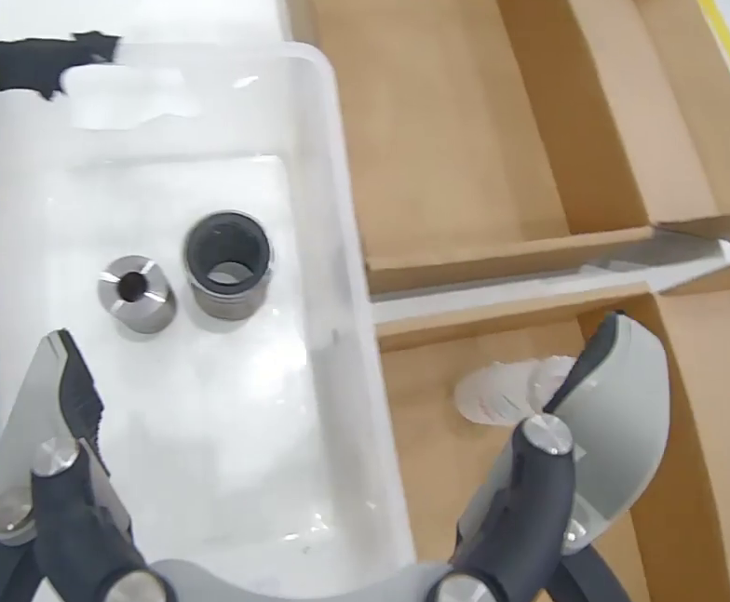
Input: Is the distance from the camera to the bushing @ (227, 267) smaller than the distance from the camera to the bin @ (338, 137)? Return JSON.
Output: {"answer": false}
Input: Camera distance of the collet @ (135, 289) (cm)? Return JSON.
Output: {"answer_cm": 24.5}
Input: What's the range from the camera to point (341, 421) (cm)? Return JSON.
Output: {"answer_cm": 27.0}
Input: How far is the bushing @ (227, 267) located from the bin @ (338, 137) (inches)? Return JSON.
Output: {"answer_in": 4.2}
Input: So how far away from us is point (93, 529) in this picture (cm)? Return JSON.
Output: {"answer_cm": 6.7}
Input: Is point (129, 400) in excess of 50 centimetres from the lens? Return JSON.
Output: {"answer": false}
